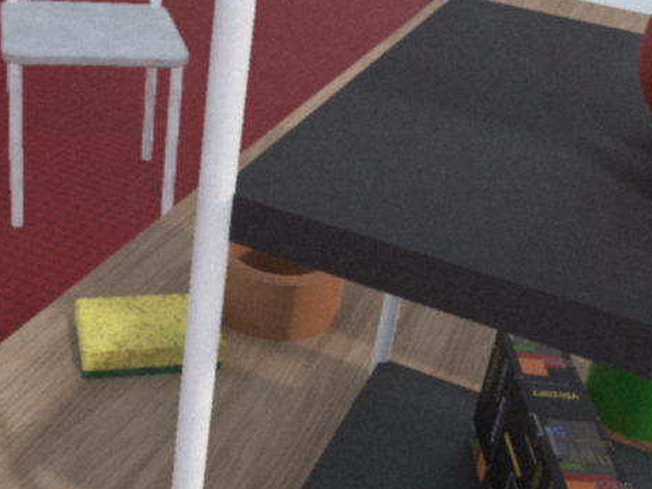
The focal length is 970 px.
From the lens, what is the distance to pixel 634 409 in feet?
2.153

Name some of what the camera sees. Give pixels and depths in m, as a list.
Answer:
- sponge (133, 335): 0.640 m

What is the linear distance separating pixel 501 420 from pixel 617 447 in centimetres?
11.8

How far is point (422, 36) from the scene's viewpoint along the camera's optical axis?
1.541 feet

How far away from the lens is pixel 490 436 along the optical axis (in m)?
0.571

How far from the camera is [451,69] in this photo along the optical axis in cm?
43.1

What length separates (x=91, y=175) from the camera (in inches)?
105.57

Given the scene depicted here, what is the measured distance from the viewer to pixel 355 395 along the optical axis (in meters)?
0.663

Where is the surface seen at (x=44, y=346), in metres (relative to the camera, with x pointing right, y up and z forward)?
(-0.193, -0.071, 0.656)

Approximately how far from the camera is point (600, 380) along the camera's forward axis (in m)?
0.670

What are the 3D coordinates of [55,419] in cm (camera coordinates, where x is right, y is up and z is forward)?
(-16.8, -10.9, 59.6)

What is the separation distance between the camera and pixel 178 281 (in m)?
0.751
